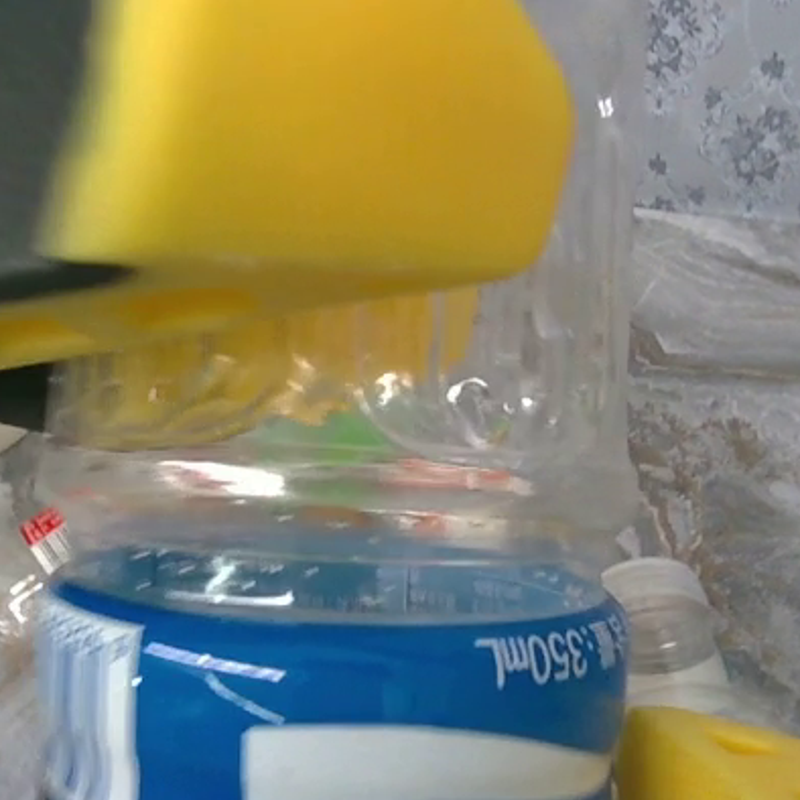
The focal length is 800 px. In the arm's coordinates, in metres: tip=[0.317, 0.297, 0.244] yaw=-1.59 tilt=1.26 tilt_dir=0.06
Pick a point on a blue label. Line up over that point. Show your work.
Blue label: pixel (325, 776)
Going straight down, the gripper lands at: (298, 751)
Error right in the image: about 0.009 m
Error up in the image: about -0.015 m
Image right, in the arm's axes = (cos(yaw), sin(yaw)) = (cos(-1.59), sin(-1.59)) = (-0.019, -1.000)
Image up, in the arm's axes = (-sin(yaw), cos(yaw)) = (1.000, -0.019)
Move = error right * image right + error up * image up = 0.009 * (-0.019, -1.000) + (-0.015) * (1.000, -0.019) = (-0.015, -0.009) m
Goal = tip + move = (0.317, 0.297) + (-0.015, -0.009) = (0.302, 0.288) m
Distance to move = sqrt((-0.015)^2 + (-0.009)^2) = 0.017 m
Already lined up (within 0.02 m)? 0.017 < 0.02, so yes
